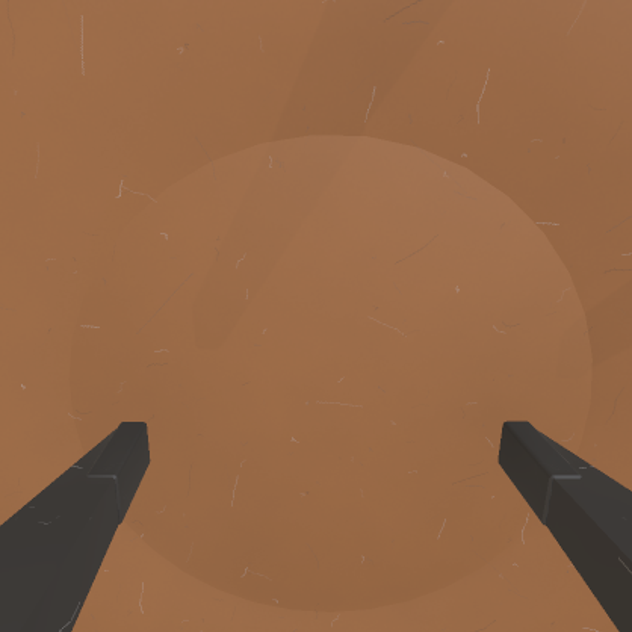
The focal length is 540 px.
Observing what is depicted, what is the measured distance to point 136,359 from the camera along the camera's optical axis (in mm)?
152

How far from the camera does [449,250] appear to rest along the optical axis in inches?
5.70

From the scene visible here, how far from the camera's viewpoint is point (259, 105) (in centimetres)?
13.2

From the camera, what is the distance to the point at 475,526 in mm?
169

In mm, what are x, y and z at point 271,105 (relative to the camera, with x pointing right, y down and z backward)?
(-11, -50, -132)

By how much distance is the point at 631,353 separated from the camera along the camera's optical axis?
151 mm

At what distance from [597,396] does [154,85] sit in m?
0.142

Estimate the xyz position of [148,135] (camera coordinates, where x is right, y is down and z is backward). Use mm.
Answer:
(-41, -44, -132)

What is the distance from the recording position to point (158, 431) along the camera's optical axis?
15.8 centimetres

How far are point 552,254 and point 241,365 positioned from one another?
0.088m

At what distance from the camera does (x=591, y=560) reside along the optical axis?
10.5 cm

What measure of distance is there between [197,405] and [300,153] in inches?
2.99

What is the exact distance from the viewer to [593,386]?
6.14 inches

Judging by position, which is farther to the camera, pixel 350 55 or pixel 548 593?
pixel 548 593

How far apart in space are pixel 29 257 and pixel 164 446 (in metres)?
0.066

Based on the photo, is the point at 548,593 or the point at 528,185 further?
the point at 548,593
